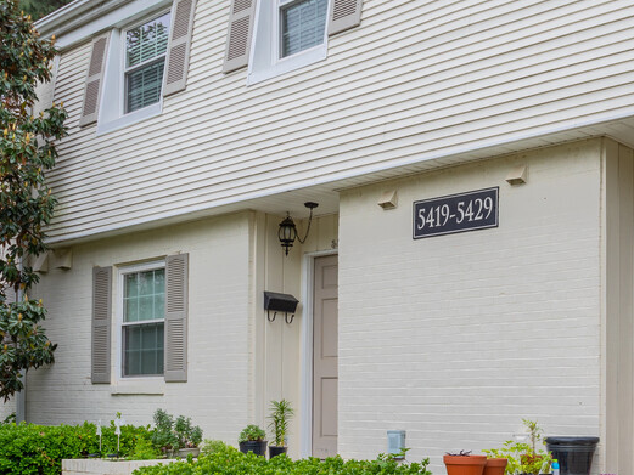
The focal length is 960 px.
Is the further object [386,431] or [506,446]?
[386,431]

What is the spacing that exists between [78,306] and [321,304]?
140 inches

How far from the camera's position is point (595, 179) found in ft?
22.5

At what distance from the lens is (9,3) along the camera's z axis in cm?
1092

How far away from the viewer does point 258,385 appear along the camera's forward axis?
30.7 feet

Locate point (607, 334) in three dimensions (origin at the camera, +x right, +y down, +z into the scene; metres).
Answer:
(2.05, 0.69, 6.65)

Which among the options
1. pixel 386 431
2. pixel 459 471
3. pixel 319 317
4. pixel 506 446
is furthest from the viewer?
pixel 319 317

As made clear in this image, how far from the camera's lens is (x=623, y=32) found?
652 centimetres

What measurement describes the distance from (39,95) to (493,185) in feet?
23.6

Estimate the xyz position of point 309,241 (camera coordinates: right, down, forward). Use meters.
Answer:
(-0.07, 0.05, 9.87)

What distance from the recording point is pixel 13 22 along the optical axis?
10990mm

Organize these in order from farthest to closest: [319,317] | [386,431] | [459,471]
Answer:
[319,317] → [386,431] → [459,471]

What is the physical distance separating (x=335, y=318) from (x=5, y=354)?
3.61 meters

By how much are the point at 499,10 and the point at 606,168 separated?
1494 millimetres

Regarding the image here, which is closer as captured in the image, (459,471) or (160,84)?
(459,471)

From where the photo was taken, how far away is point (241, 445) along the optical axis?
29.6 ft

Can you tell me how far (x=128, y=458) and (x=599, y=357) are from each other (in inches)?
169

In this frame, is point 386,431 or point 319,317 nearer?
point 386,431

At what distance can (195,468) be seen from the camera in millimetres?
6024

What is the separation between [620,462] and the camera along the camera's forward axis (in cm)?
664

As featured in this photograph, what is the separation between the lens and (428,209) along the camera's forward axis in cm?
800

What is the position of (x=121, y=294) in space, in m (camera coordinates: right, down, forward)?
(-2.28, 0.68, 11.26)

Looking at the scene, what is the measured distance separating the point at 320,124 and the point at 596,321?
3193 mm
